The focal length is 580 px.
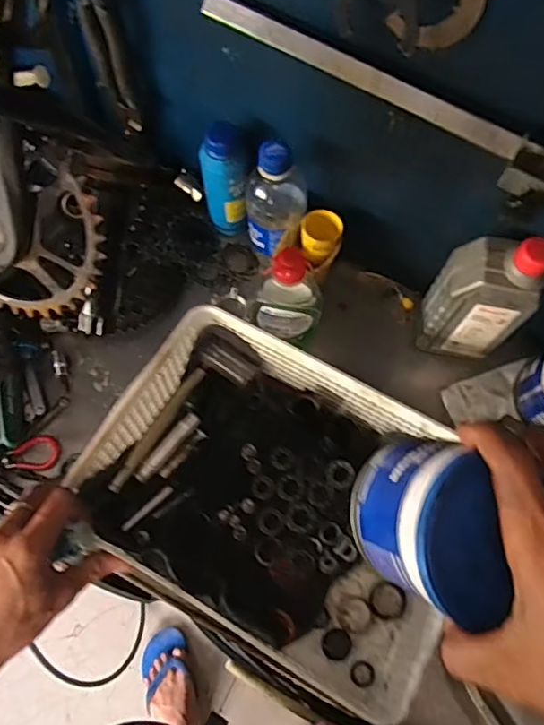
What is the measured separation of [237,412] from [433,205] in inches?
11.13

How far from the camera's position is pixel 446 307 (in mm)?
560

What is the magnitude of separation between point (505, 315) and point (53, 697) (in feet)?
4.019

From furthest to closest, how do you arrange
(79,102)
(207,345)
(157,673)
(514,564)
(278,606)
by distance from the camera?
(157,673), (79,102), (207,345), (278,606), (514,564)

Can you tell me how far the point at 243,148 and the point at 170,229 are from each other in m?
0.140

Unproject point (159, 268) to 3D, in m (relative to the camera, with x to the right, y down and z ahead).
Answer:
(-0.125, -0.105, 0.650)

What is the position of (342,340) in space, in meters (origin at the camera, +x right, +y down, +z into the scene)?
(0.084, -0.027, 0.692)

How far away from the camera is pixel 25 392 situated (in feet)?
1.962

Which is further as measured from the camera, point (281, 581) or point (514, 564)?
point (281, 581)

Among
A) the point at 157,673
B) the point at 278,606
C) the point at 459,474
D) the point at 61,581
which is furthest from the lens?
the point at 157,673

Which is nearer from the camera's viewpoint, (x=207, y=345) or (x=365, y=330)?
(x=207, y=345)

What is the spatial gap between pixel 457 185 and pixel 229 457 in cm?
34.1

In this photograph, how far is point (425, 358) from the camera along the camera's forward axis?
0.660 meters

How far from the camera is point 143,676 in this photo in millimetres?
1231

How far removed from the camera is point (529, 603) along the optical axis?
0.270 meters

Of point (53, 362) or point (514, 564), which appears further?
point (53, 362)

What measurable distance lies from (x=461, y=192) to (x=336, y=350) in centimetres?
22.9

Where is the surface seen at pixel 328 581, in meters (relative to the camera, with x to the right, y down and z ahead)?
(0.053, 0.205, 0.543)

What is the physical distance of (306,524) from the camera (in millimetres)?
562

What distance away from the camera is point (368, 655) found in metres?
0.519

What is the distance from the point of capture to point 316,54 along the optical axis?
0.454 metres

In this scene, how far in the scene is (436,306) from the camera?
575 mm

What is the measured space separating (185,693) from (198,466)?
88.3 centimetres
